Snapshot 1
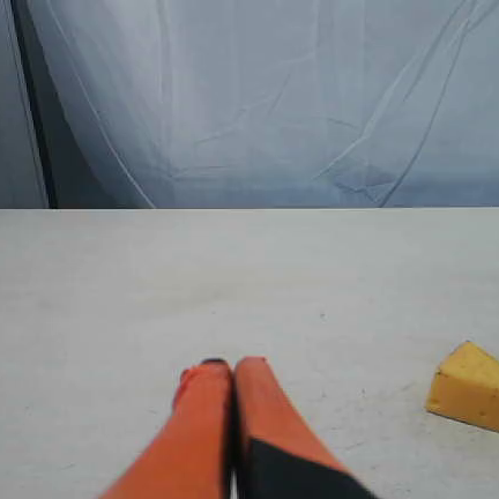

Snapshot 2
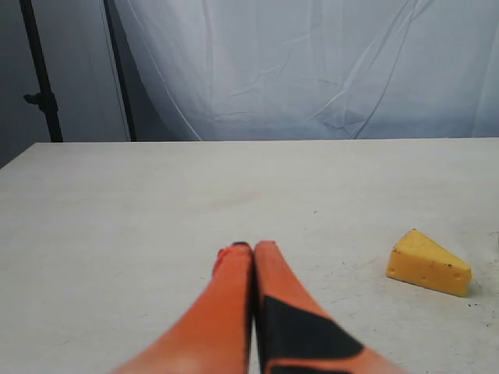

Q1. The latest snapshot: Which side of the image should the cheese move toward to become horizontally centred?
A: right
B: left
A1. B

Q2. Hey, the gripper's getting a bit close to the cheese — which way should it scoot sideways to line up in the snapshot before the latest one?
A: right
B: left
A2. A

